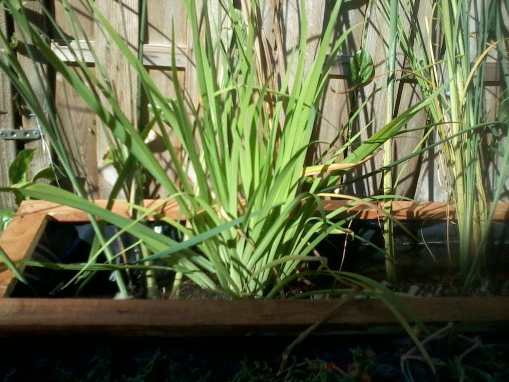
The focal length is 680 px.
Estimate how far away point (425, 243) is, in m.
1.767
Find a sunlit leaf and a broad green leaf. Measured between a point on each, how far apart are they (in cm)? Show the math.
Sunlit leaf: at (361, 67), depth ≈ 189.2 cm
Broad green leaf: at (21, 166), depth ≈ 194.4 cm
Difference in the image plane ≈ 99.9 cm
Depth difference = 194.4 - 189.2 = 5.2 cm
Total distance = √(difference in the image plane² + depth difference²) = √(99.9² + 5.2²) = 100.0 cm
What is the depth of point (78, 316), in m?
1.292
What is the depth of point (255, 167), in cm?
149.6
